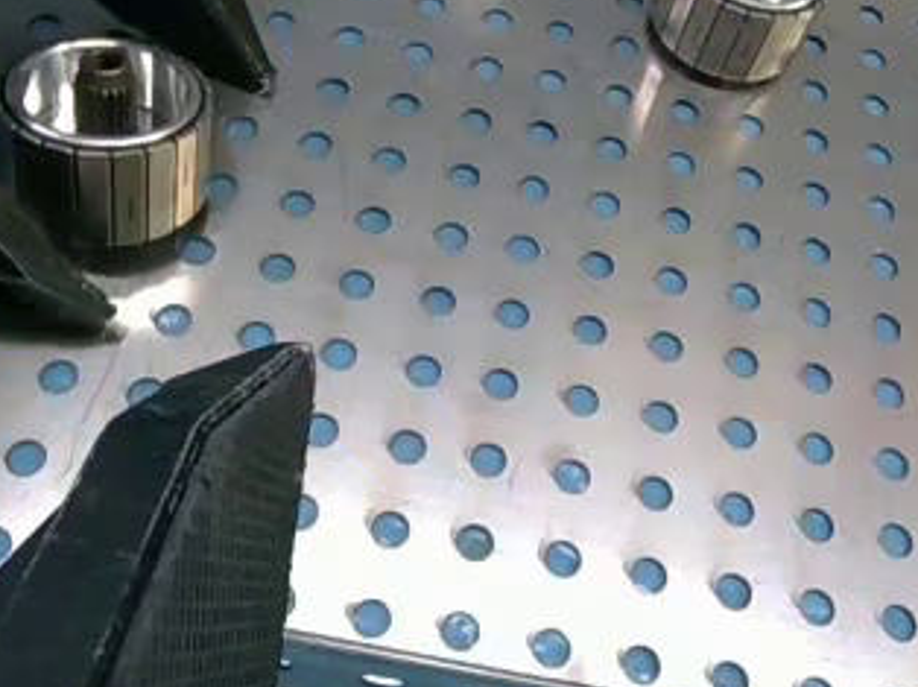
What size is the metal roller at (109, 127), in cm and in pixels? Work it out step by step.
True size: about 3.9 cm
Opposite edges: (99, 40), (124, 246)
Apparent size = sqrt((124 - 99)^2 + (246 - 40)^2) = 208 px
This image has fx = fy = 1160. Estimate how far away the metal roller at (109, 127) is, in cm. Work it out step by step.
Distance from the camera = focal length * true size / apparent size = 1160 * 3.9 / 208 = 21.8 cm
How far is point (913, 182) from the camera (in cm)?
26.7
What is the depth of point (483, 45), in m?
0.264
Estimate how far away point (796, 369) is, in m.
0.233
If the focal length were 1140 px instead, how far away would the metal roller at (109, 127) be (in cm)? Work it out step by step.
Distance from the camera = focal length * true size / apparent size = 1140 * 3.9 / 208 = 21.4 cm
